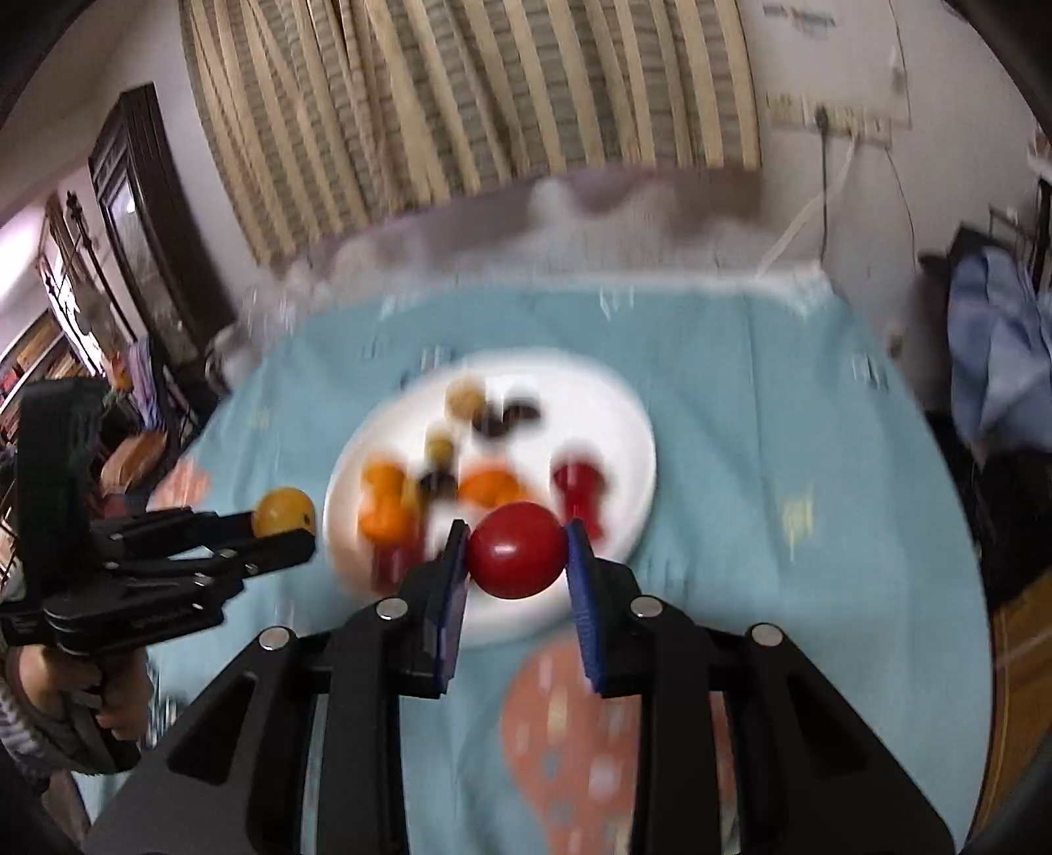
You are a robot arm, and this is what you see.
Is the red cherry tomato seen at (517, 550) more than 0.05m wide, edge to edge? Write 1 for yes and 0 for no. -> 0
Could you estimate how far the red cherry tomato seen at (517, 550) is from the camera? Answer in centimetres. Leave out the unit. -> 10.8
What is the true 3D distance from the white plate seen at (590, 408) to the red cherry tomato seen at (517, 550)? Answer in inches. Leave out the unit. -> 8.9
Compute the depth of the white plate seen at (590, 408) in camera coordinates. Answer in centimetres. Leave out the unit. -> 32.2
